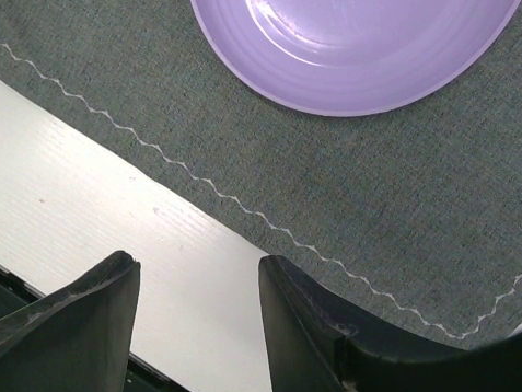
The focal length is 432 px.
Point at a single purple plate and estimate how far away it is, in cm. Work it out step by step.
Pixel: (349, 23)
Opposite edges: (202, 32), (500, 32)
Apparent span = 500 - 202 = 298 px
True span ≈ 17.1 cm
Distance from the camera = focal length * true span / apparent span = 432 * 17.1 / 298 = 24.8 cm
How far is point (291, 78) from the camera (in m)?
0.28
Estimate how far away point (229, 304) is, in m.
0.33
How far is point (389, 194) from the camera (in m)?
0.30
